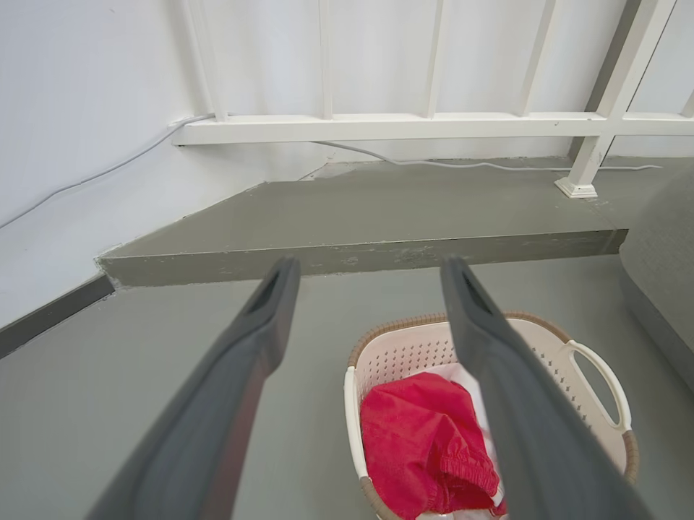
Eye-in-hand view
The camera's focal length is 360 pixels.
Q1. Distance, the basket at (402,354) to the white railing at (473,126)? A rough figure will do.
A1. That's roughly 46 centimetres.

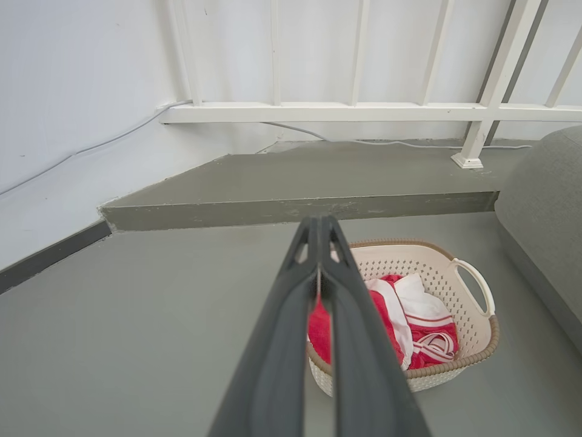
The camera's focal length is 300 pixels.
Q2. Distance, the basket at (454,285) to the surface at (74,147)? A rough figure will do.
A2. That's roughly 78 centimetres.

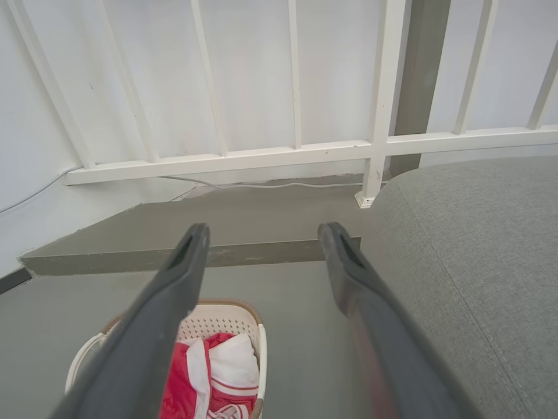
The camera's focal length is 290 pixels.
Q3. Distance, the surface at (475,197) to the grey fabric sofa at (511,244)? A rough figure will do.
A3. That's roughly 9 centimetres.

